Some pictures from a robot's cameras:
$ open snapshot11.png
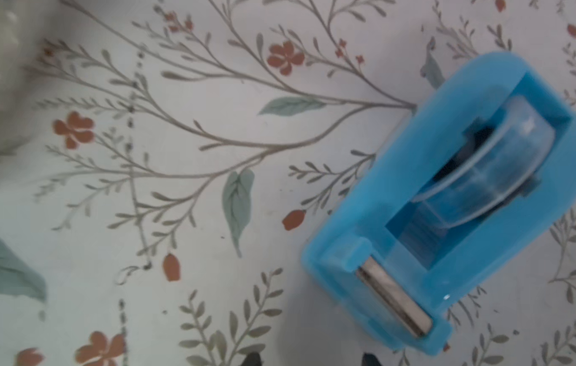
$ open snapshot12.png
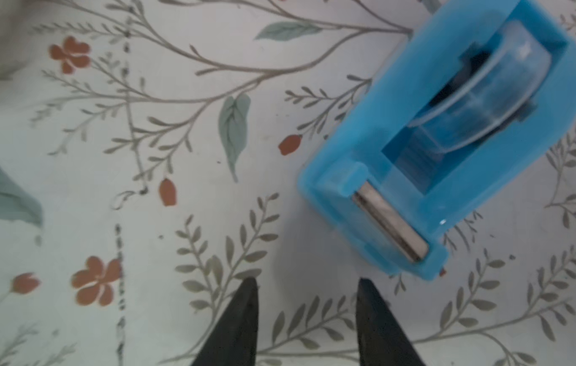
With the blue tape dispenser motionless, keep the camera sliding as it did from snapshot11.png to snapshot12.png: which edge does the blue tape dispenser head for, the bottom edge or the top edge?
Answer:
the top edge
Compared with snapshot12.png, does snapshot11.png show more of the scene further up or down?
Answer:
up
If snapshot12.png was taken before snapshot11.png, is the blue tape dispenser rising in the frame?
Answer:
no
